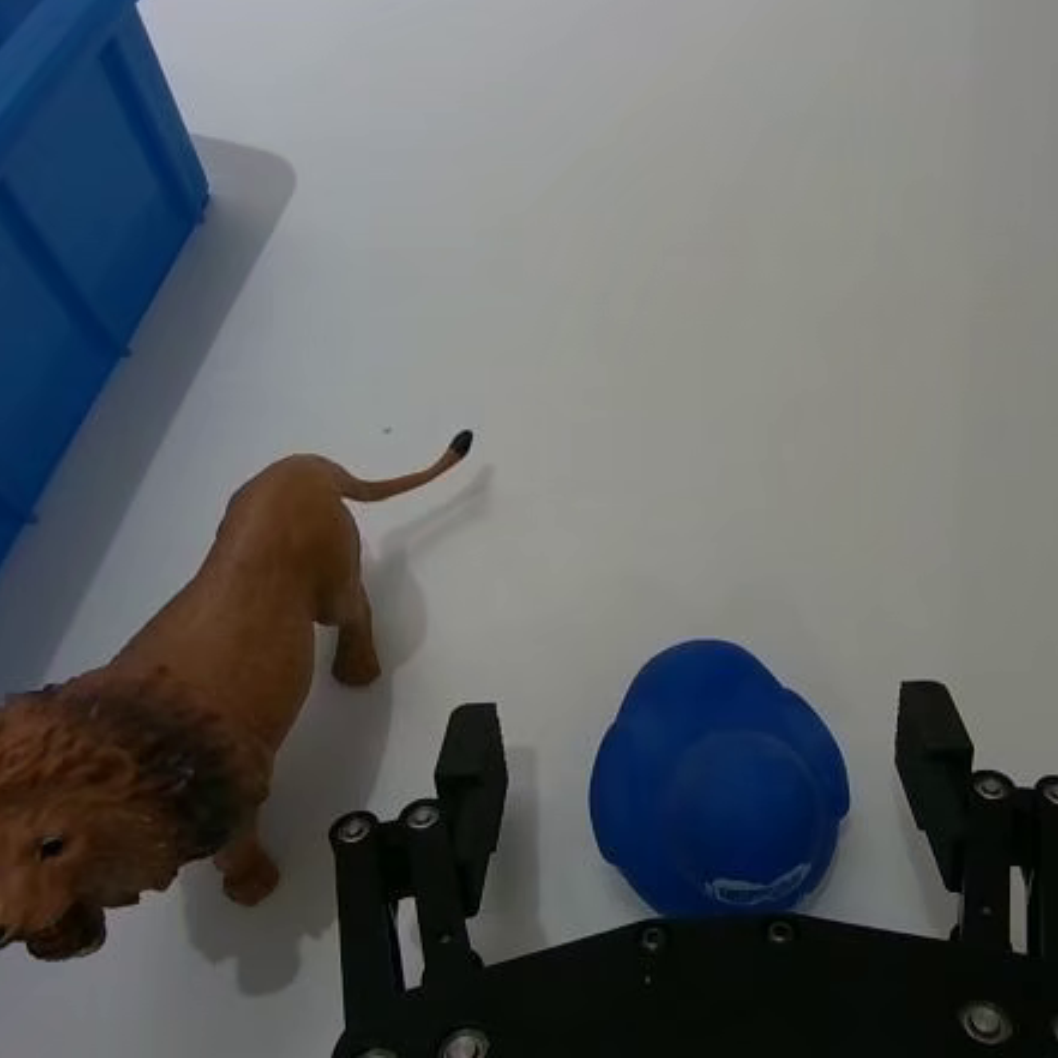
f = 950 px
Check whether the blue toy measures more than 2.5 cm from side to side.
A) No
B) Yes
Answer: B)
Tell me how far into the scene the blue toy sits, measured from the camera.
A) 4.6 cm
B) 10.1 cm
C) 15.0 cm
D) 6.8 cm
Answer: C)
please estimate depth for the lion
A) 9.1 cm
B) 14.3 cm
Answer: B)
